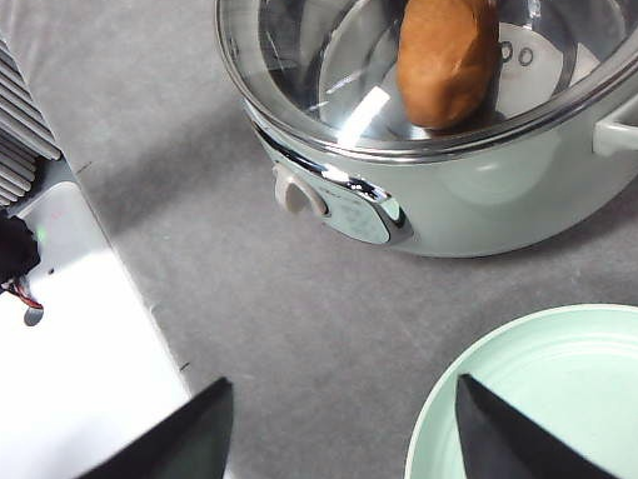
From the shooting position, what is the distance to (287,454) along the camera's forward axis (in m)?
0.35

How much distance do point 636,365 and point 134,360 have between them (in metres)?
0.33

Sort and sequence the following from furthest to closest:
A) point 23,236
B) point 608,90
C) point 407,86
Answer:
point 23,236
point 407,86
point 608,90

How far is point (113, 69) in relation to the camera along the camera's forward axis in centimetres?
55.2

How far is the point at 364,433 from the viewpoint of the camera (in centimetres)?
33.9

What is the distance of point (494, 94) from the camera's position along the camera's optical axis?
0.36 metres

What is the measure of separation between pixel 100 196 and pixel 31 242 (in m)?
0.07

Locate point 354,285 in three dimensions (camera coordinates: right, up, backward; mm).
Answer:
(24, -31, -379)

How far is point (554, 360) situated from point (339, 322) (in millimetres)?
135

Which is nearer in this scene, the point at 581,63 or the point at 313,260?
the point at 581,63

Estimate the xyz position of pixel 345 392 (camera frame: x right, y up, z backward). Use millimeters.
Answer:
(17, -96, -353)

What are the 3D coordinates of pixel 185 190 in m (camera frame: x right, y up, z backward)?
(-0.108, 0.039, -0.465)

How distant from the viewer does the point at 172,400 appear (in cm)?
39.5

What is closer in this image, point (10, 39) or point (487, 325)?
point (487, 325)

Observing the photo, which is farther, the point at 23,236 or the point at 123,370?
the point at 23,236

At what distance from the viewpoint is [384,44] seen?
399 millimetres

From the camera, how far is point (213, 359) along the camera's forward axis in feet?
1.30

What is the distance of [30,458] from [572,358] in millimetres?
379

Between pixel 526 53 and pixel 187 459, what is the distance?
0.35 metres

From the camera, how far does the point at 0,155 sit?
148.6cm

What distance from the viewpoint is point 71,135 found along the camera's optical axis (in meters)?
0.54

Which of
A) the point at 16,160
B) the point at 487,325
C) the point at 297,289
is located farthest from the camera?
the point at 16,160

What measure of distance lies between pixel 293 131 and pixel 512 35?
18.9 cm
